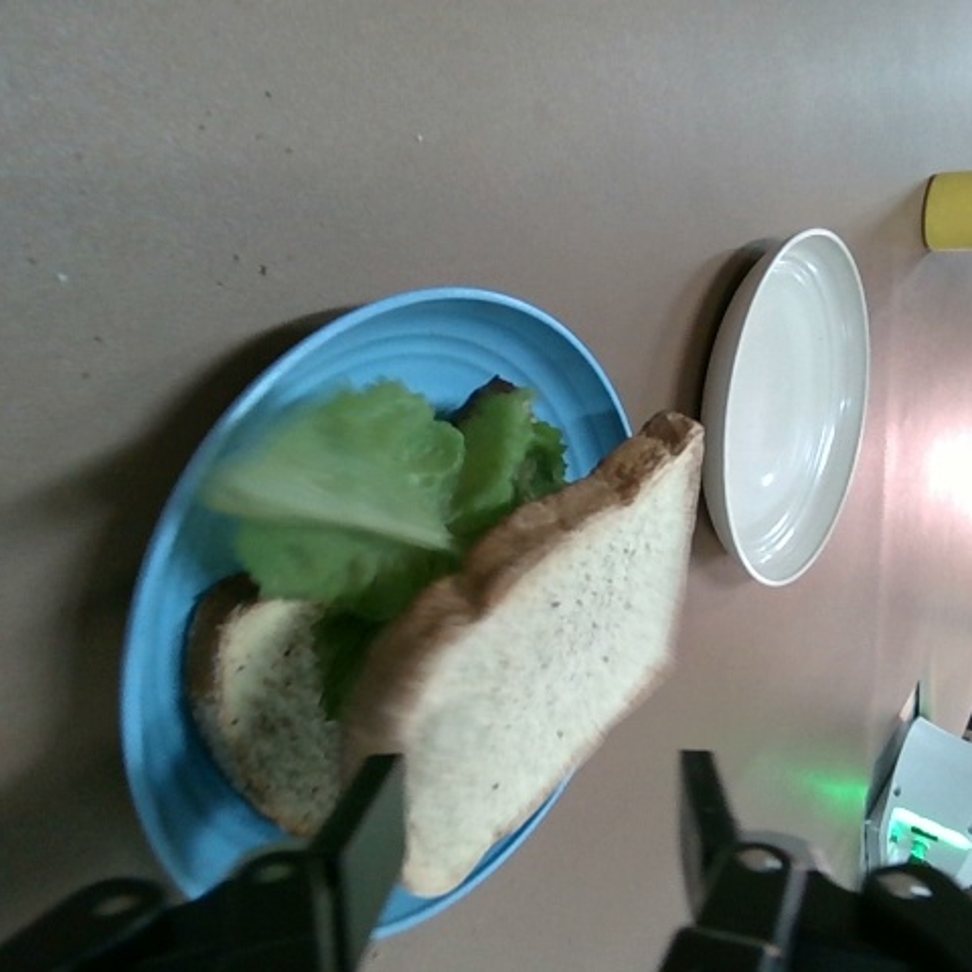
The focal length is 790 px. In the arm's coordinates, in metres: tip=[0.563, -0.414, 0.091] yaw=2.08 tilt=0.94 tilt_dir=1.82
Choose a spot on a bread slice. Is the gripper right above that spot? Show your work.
Bread slice: at (509, 669)
Where the gripper would land: (421, 730)
Error right in the image ~ 0.027 m
Error up in the image ~ 0.005 m
Image right, in the arm's axes = (cos(yaw), sin(yaw)) = (cos(2.08), sin(2.08)) = (-0.487, 0.873)
Image up, in the arm's axes = (-sin(yaw), cos(yaw)) = (-0.873, -0.487)
Move = error right * image right + error up * image up = 0.027 * (-0.487, 0.873) + 0.005 * (-0.873, -0.487) = (-0.018, 0.021) m
Target = tip + move = (0.563, -0.414) + (-0.018, 0.021) = (0.545, -0.393) m
Length of the move = sqrt((-0.018)**2 + 0.021**2) = 0.028 m
Lined up (within 0.02 m)? 0.028 >= 0.02, so no
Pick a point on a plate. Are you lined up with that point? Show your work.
Plate: at (782, 416)
Where the gripper would land: (421, 730)
Error right in the image ~ 0.340 m
Error up in the image ~ 0.013 m
Image right, in the arm's axes = (cos(yaw), sin(yaw)) = (cos(2.08), sin(2.08)) = (-0.487, 0.873)
Image up, in the arm's axes = (-sin(yaw), cos(yaw)) = (-0.873, -0.487)
Move = error right * image right + error up * image up = 0.340 * (-0.487, 0.873) + 0.013 * (-0.873, -0.487) = (-0.177, 0.290) m
Target = tip + move = (0.563, -0.414) + (-0.177, 0.290) = (0.386, -0.124) m
Length of the move = sqrt((-0.177)**2 + 0.290**2) = 0.340 m
Lined up (within 0.02 m)? 0.340 >= 0.02, so no
